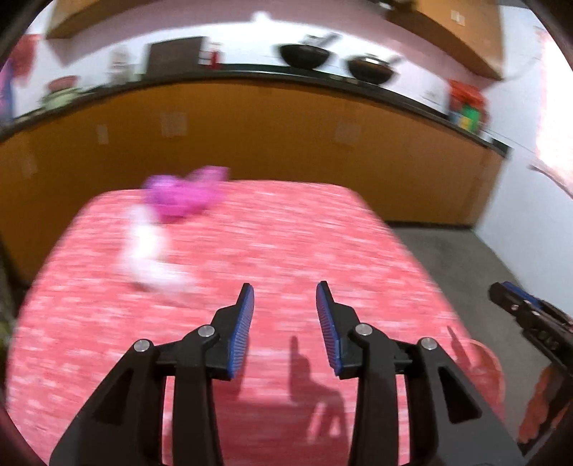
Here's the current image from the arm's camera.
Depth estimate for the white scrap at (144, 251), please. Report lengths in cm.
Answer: 19.3
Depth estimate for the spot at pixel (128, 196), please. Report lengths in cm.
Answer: 33.6
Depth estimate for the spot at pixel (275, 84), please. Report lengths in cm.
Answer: 75.8
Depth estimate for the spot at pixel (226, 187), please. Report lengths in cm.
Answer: 39.9
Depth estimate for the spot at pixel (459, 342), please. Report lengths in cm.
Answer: 17.6
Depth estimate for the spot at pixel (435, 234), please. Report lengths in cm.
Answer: 135.8
